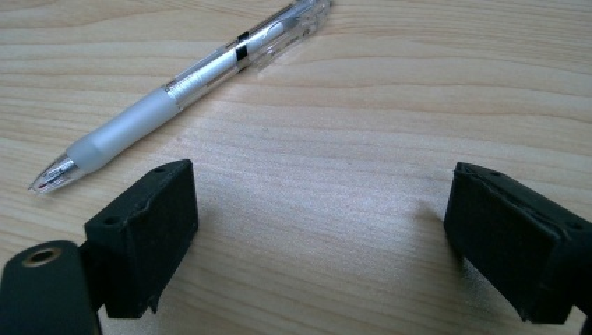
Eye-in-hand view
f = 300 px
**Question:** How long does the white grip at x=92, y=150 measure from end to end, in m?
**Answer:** 0.038 meters

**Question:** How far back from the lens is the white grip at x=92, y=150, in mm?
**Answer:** 102 millimeters

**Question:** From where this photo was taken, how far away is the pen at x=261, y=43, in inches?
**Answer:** 5.0 inches

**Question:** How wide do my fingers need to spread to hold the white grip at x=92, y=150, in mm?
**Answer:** 10 millimeters

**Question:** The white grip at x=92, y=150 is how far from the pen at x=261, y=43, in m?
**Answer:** 0.076 meters

